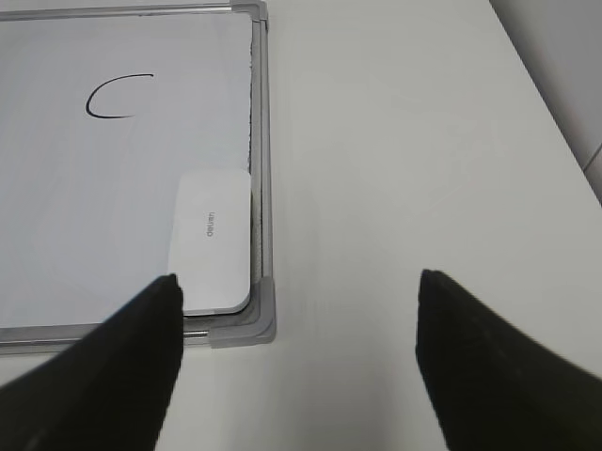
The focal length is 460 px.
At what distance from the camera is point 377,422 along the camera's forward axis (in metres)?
0.304

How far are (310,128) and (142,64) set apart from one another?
0.702 feet

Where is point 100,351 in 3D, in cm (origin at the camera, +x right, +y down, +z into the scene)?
(-3.5, 2.5, 8.1)

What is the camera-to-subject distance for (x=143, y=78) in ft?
1.679

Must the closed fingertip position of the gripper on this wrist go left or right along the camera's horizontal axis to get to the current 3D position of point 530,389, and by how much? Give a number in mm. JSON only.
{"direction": "right", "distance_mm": 36}

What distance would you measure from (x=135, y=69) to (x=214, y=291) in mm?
312

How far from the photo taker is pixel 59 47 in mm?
546

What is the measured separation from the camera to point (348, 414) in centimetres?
30.7

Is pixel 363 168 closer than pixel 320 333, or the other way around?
pixel 320 333

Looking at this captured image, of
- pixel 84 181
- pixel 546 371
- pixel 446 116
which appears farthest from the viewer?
pixel 446 116

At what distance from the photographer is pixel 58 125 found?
18.40 inches

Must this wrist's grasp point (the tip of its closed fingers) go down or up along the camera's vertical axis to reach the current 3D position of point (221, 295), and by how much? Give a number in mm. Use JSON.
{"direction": "down", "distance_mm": 37}

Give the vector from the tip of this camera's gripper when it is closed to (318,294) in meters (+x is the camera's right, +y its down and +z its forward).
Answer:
(0.013, 0.042, 0.239)

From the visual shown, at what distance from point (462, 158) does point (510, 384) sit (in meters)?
0.398

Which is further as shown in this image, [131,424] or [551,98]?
[551,98]

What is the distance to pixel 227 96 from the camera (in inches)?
19.39

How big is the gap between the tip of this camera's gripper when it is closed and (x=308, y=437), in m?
0.216

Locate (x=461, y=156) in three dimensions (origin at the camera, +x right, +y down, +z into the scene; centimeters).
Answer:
(15.3, -5.0, 44.9)

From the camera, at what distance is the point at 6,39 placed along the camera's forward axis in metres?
0.557

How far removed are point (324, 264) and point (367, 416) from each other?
0.118m

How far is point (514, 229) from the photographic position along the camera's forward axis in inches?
15.63

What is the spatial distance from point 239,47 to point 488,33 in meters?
0.306

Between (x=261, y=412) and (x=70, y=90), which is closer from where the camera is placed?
(x=261, y=412)

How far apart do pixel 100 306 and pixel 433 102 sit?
1.236 ft

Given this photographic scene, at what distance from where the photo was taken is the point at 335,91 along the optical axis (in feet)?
1.664

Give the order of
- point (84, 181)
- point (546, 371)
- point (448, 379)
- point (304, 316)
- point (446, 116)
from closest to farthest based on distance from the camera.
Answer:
point (546, 371)
point (448, 379)
point (304, 316)
point (84, 181)
point (446, 116)

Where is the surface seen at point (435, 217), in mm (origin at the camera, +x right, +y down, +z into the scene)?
(116, 8, 405)
